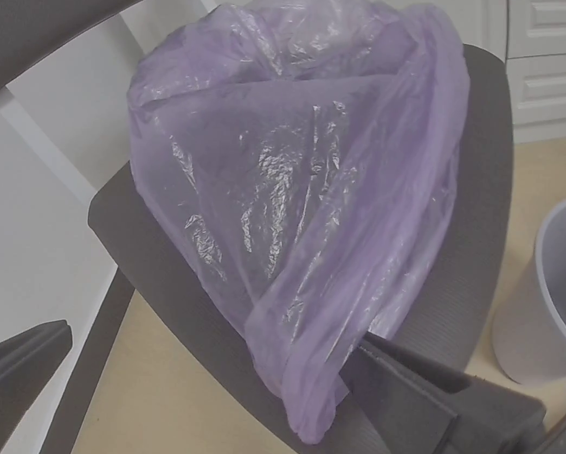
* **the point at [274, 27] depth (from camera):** 24.5 centimetres
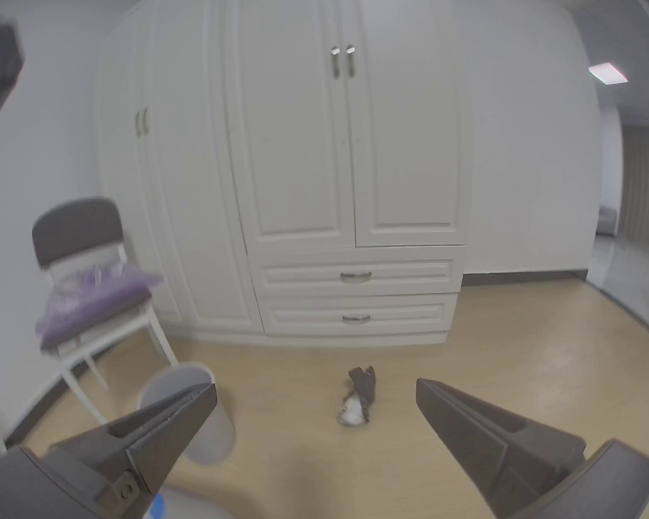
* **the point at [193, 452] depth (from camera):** 37.2 centimetres
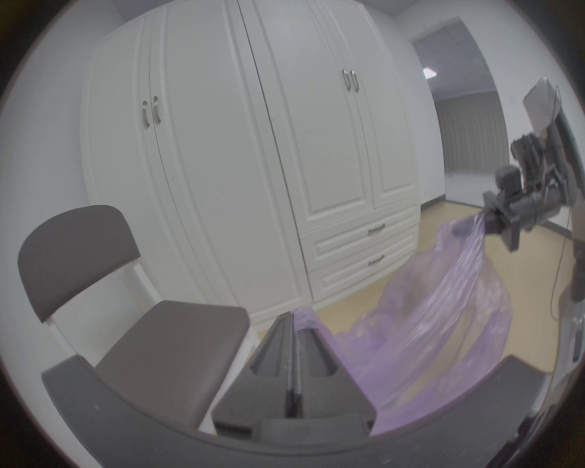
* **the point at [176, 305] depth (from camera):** 36.0 centimetres
